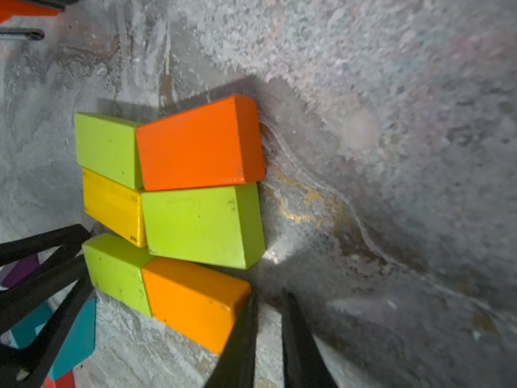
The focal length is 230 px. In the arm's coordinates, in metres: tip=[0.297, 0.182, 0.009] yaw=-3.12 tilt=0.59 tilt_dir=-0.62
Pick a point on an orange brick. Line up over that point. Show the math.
Orange brick: pixel (194, 303)
Going straight down, the gripper lands at: (276, 303)
Error right in the image ≈ -0.029 m
Error up in the image ≈ 0.001 m
Image right, in the arm's axes = (cos(yaw), sin(yaw)) = (cos(-3.12), sin(-3.12)) = (-1.000, -0.022)
Image up, in the arm's axes = (-sin(yaw), cos(yaw)) = (0.022, -1.000)
Move = error right · image right + error up · image up = -0.029 · (-1.000, -0.022) + 0.001 · (0.022, -1.000) = (0.029, 0.000) m
Target = tip + move = (0.297, 0.182) + (0.029, 0.000) = (0.326, 0.182) m
Distance to move = √(0.029² + 0.000²) = 0.029 m
Already lined up (within 0.02 m)? 0.029 ≥ 0.02, so no
